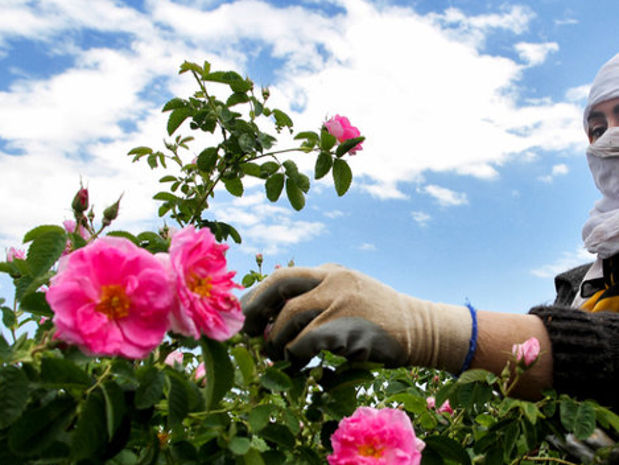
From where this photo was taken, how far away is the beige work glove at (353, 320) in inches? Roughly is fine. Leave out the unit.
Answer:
35
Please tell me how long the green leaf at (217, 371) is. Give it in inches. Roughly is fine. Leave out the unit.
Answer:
2
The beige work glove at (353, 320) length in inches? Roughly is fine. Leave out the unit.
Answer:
8
